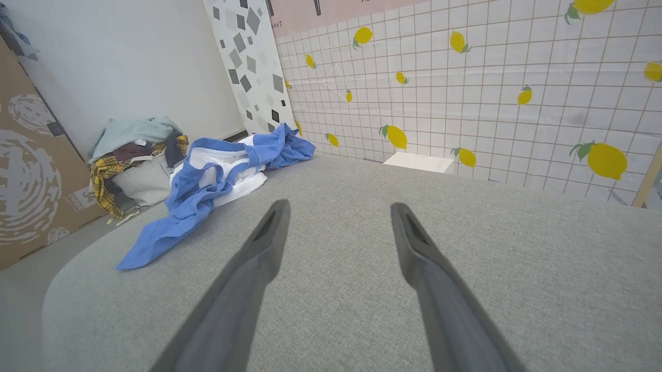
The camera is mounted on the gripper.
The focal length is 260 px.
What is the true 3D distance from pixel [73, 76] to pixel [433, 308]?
I get 1.98 m.

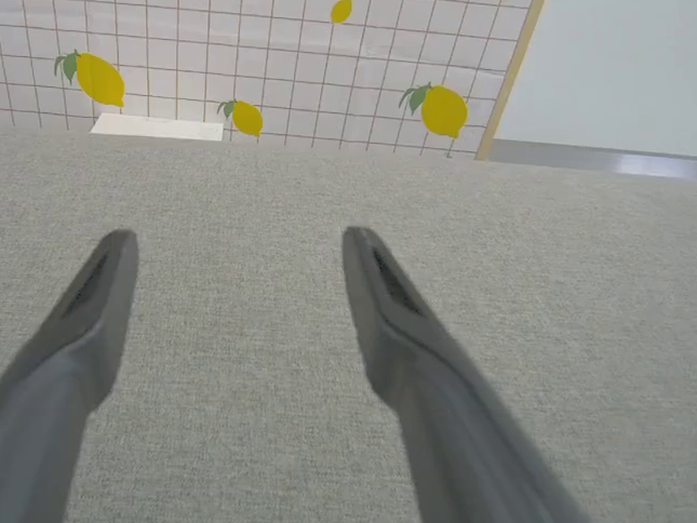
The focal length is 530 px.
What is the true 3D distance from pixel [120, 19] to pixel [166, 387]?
I get 0.76 m.

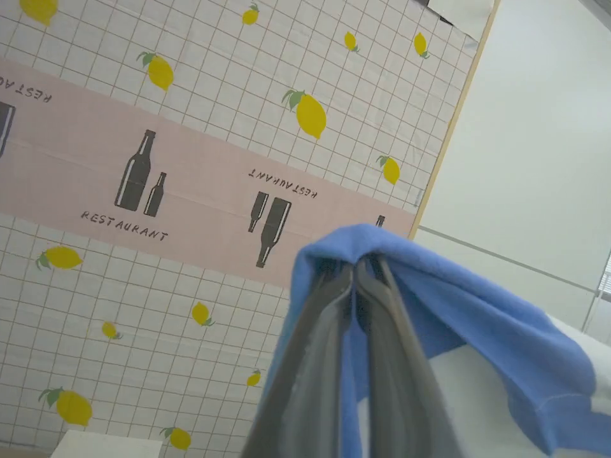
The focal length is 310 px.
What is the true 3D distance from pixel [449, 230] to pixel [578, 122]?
I get 0.83 m.

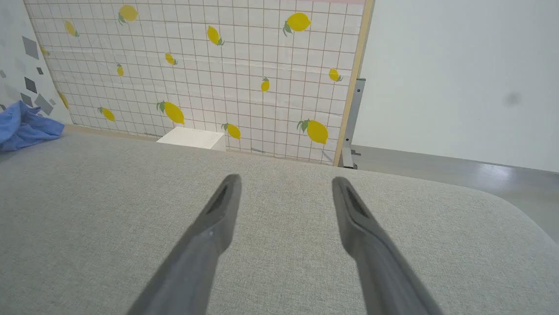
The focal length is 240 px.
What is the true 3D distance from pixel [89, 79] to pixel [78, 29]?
I get 0.20 m.

